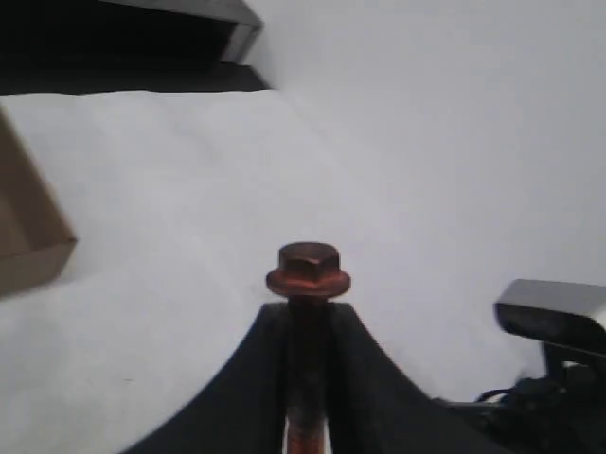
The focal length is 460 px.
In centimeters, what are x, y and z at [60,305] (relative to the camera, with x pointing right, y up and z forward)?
(-17.6, -7.1, 34.8)

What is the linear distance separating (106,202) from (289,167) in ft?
0.92

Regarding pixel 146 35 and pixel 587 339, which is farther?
pixel 146 35

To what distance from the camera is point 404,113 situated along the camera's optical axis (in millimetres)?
699

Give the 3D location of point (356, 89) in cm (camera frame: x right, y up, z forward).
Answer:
(9.5, 19.3, 73.8)

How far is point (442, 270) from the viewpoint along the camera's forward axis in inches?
27.44

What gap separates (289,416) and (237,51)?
0.77 meters

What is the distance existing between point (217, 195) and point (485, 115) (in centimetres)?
37.8

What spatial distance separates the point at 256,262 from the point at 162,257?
0.340ft

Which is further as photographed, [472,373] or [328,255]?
[472,373]

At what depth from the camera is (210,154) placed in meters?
0.57

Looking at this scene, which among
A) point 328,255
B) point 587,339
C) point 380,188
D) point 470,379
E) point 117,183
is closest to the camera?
point 328,255

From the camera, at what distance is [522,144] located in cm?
61.4

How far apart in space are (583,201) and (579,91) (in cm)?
13.6

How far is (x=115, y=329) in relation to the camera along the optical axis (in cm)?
36.0

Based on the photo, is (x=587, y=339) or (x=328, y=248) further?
(x=587, y=339)

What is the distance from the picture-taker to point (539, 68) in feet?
1.92

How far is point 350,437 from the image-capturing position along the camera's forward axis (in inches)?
2.91

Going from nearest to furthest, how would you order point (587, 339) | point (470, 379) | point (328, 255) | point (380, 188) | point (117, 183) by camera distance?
point (328, 255) < point (587, 339) < point (117, 183) < point (470, 379) < point (380, 188)

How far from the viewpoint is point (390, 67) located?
0.70m

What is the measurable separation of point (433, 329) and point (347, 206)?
0.666 ft

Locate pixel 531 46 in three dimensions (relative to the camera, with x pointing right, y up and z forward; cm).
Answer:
(29.3, 20.5, 58.4)

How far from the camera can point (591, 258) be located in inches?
23.31
